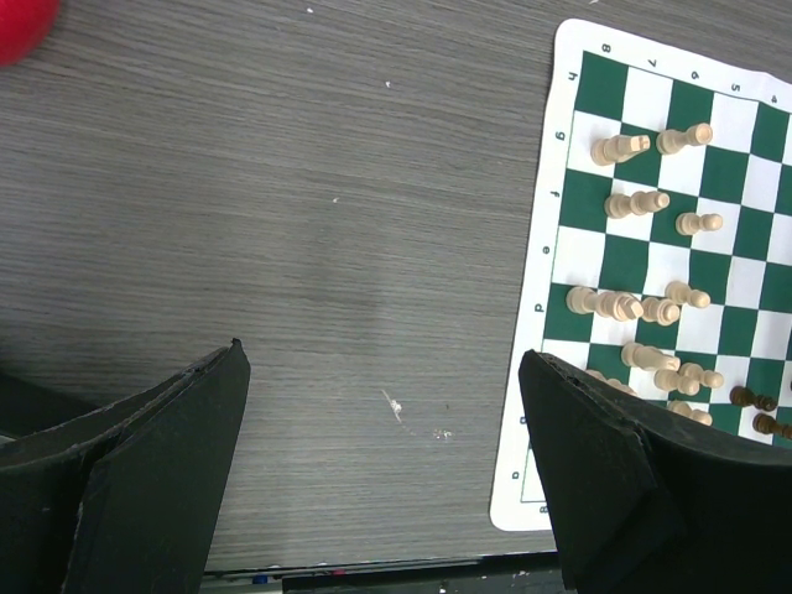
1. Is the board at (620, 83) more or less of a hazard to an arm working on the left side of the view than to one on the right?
Less.
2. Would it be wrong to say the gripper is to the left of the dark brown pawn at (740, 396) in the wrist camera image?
No.
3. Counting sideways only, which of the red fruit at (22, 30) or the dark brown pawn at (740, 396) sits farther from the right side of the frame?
The red fruit.
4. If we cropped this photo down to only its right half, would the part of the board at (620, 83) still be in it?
Yes.
